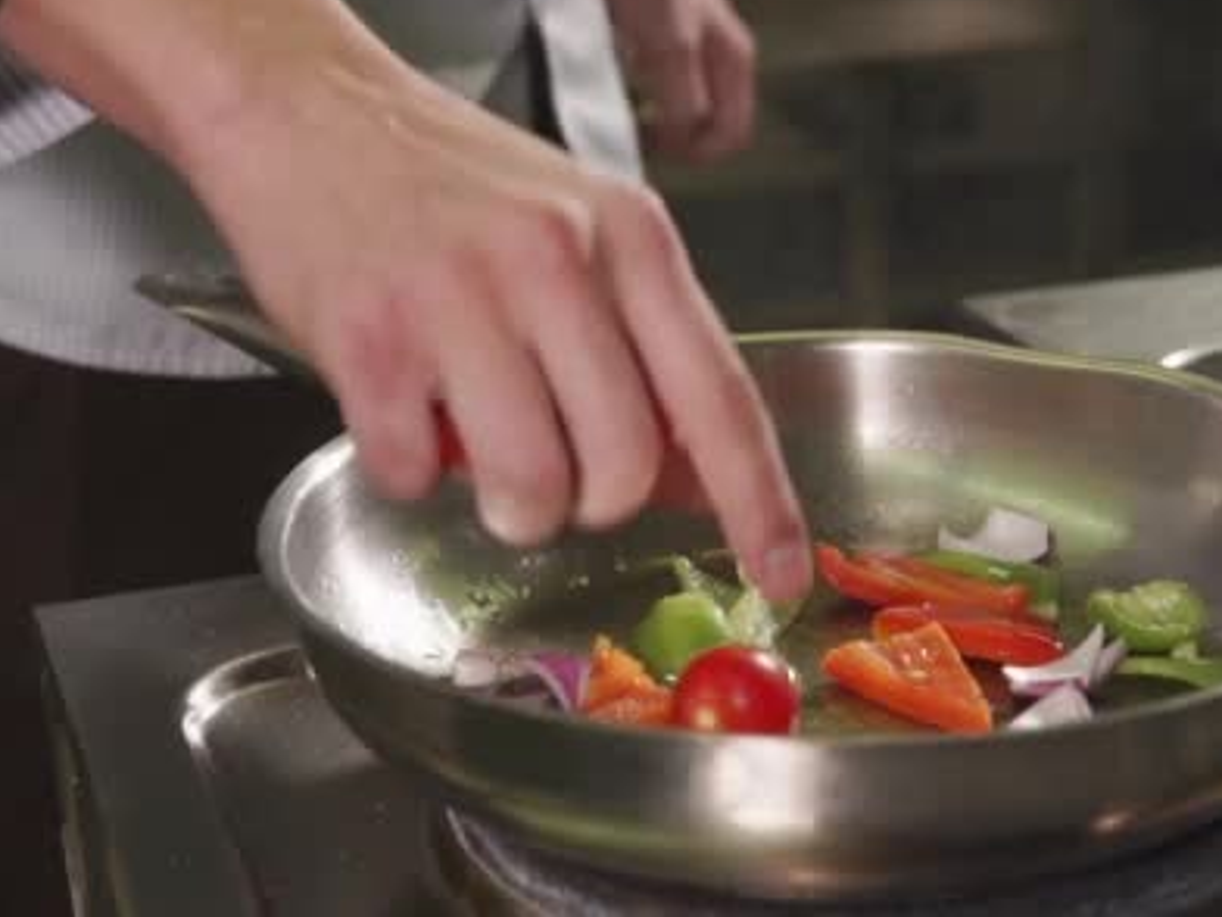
* **depth at the cherry tomato (centimetres):** 86.5
* **est. distance the green bell pepper piece seen at x=1002, y=575 to the sliced red onion seen at x=1067, y=669 (centimetres):** 5.5
* **the green bell pepper piece seen at x=1002, y=575 depth from viewpoint (centimetres):** 98.1
* **d(the cherry tomato seen at x=737, y=693, the chopped vegetable seen at x=914, y=584) (centimetres):** 12.2
* **distance from camera to the chopped vegetable seen at x=914, y=584 (centimetres):** 97.7
* **the sliced red onion seen at x=1067, y=669 depth (from camera) (centimetres):** 93.1
